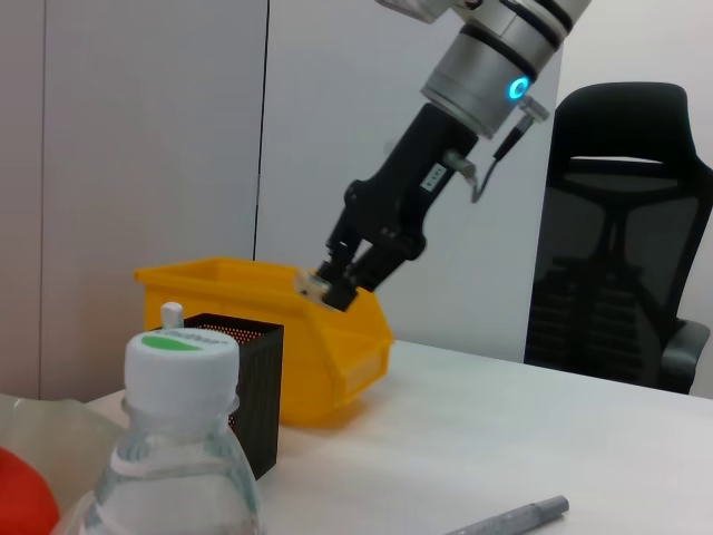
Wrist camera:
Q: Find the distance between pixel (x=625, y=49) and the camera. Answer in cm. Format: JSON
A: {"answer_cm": 181.4}
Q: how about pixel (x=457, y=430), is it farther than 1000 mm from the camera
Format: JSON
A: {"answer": false}
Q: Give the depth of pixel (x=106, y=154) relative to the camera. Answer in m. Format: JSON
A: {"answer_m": 0.668}
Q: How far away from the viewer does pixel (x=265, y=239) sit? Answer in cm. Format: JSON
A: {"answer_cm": 97.3}
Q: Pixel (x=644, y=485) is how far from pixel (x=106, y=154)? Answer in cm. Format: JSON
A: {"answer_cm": 56.2}
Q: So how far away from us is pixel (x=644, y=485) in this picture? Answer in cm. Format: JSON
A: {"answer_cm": 53.5}
